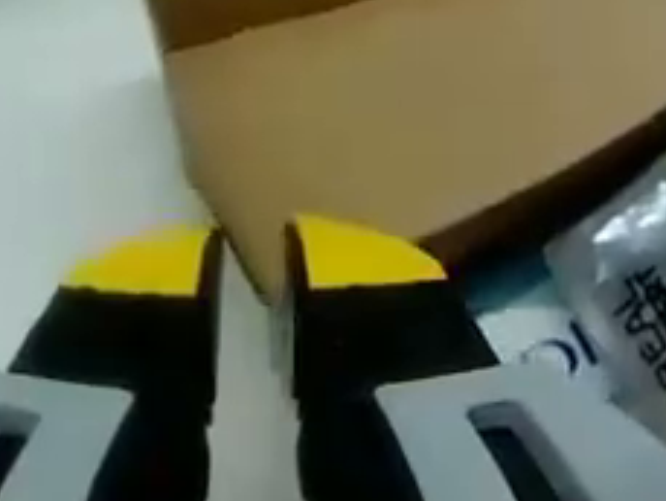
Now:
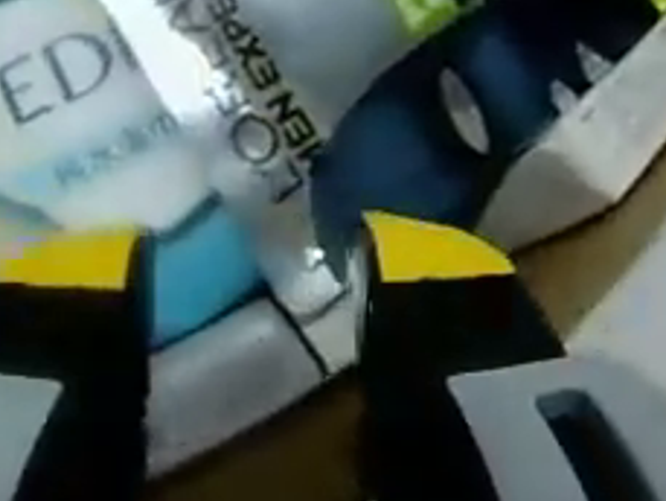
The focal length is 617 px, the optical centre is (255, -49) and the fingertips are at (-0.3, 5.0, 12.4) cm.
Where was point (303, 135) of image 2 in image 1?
out of view
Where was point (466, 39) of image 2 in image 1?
out of view
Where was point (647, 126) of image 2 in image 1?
out of view
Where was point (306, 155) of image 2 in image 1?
out of view
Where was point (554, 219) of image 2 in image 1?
out of view
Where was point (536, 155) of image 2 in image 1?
out of view
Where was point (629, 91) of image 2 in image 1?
out of view
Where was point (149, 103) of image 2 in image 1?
[608, 386]
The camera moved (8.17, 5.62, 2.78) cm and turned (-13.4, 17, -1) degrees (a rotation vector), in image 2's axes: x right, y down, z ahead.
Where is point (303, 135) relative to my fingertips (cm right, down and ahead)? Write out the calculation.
In image 1: out of view, so can't triangulate
Depth by eye ≈ 14.1 cm
Right of the camera = (x - centre x) · depth / focal length = (303 - 255) · 14.1 / 617 = 1.1 cm
Down from the camera = (y - centre y) · depth / focal length = (135 - (-49)) · 14.1 / 617 = 4.2 cm
Offset = (right, down, depth) - fingertips = (1.1, 4.2, 14.1) - (-0.3, 5.0, 12.4) = (1.4, -0.8, 1.7) cm
Would closing now pinch that exact spot? no
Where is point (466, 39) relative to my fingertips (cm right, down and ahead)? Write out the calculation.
In image 1: out of view, so can't triangulate
Depth by eye ≈ 15.8 cm
Right of the camera ≈ 5.7 cm
Down from the camera ≈ 2.4 cm
Offset = (right, down, depth) - fingertips = (5.7, 2.4, 15.8) - (-0.3, 5.0, 12.4) = (6.0, -2.6, 3.4) cm
Would closing now pinch that exact spot? no
